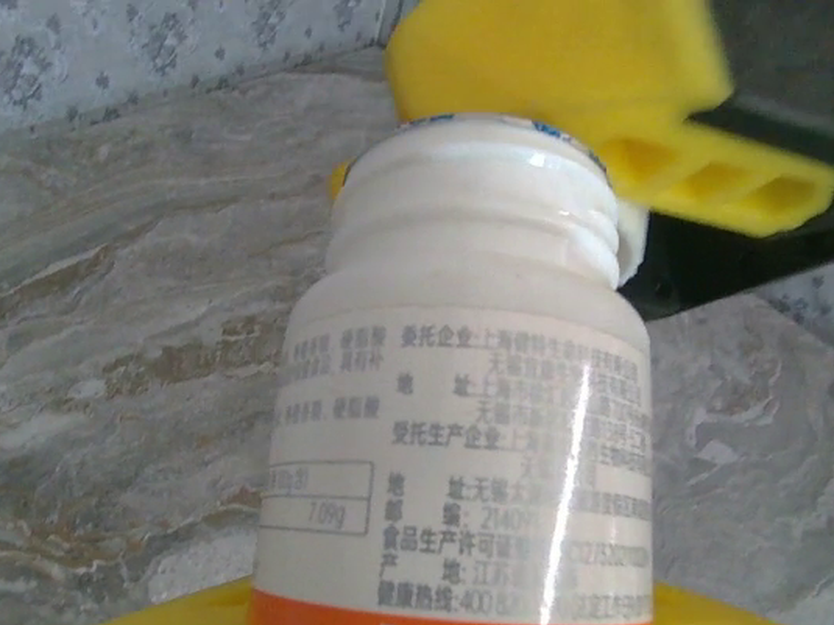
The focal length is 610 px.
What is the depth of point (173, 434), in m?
0.32
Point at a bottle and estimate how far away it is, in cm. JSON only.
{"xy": [452, 575], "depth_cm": 5.2}
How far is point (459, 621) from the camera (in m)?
0.05
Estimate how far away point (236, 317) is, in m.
0.38
